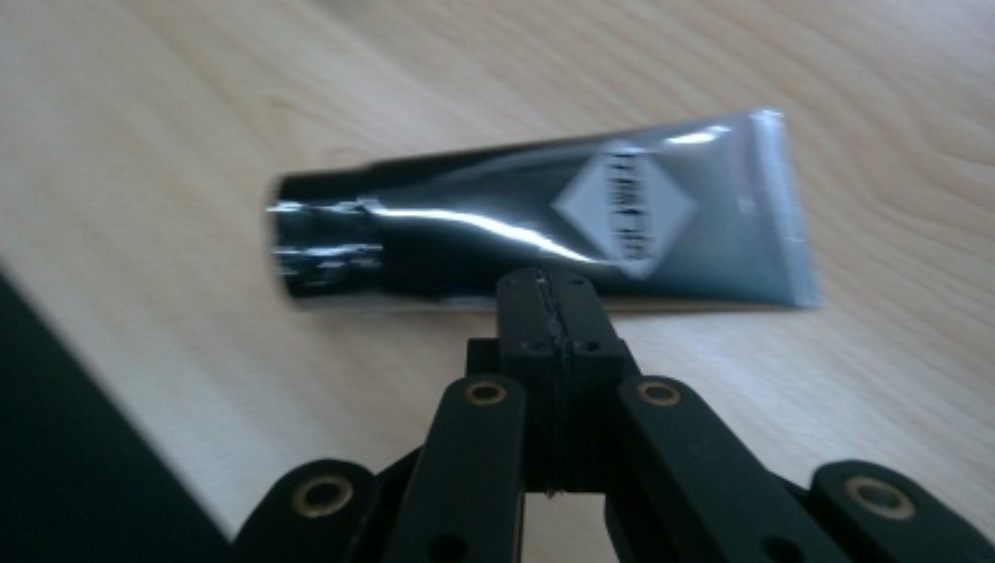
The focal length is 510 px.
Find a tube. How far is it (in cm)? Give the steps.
Location: (653, 207)
Edge pixels: (282, 278), (795, 205)
Apparent size = √((795 - 282)² + (278 - 205)²) = 518 px
True size ≈ 14.6 cm
Depth = focal length × true size / apparent size = 510 × 14.6 / 518 = 14.4 cm
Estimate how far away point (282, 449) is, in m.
0.15
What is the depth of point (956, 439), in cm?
13.7
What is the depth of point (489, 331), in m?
0.15
